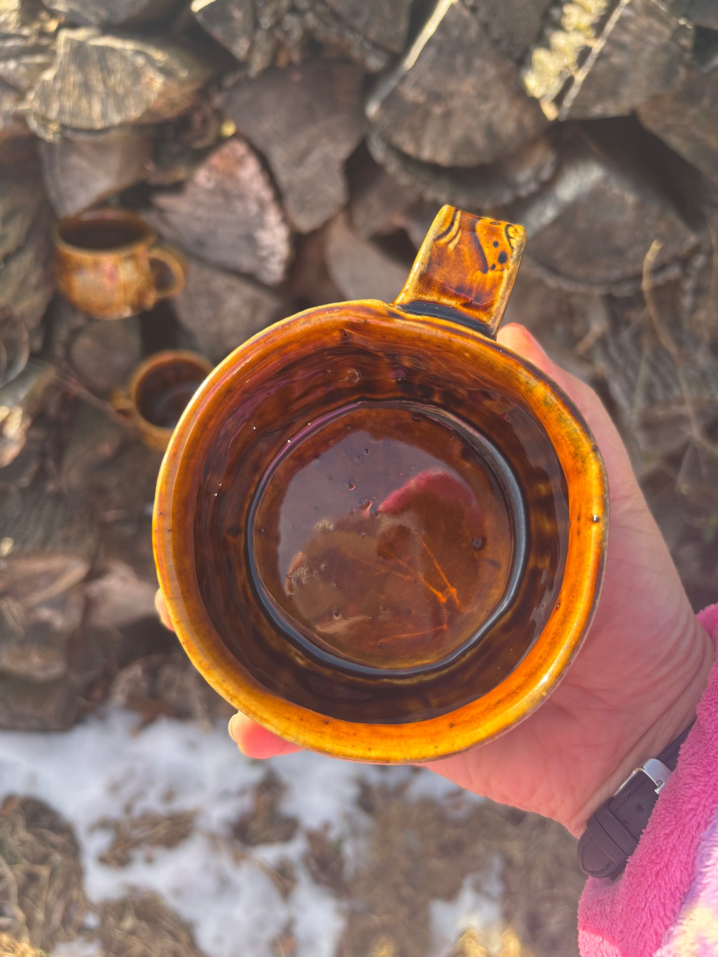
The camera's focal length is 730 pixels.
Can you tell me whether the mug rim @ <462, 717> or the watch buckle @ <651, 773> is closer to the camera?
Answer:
the mug rim
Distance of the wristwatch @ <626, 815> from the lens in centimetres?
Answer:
17.9 centimetres
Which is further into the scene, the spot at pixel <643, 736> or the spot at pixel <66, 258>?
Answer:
the spot at pixel <66, 258>
